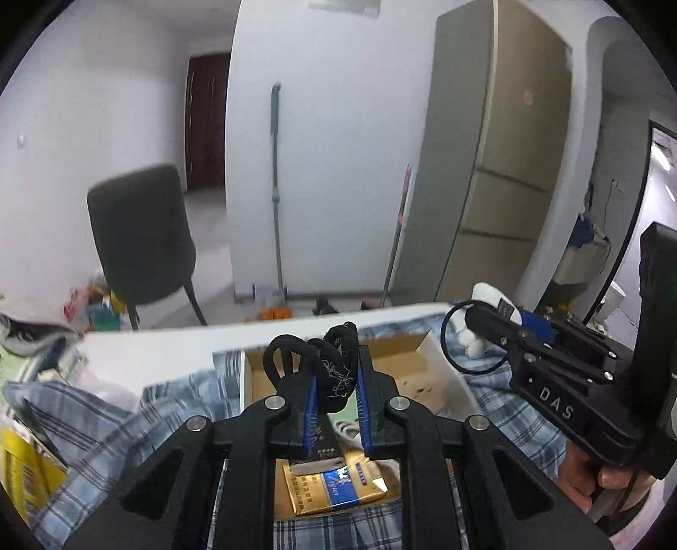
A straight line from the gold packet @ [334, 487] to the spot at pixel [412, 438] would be 19cm long.
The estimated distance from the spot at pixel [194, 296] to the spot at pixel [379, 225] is 102cm.
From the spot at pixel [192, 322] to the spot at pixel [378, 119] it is 150cm.
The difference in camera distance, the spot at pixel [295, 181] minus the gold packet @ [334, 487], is 98cm.
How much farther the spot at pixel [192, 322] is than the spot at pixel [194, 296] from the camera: 29cm.
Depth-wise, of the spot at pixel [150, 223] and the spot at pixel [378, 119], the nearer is the spot at pixel [150, 223].
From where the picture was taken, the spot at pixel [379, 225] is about 138cm away.
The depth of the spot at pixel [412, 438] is 6cm.
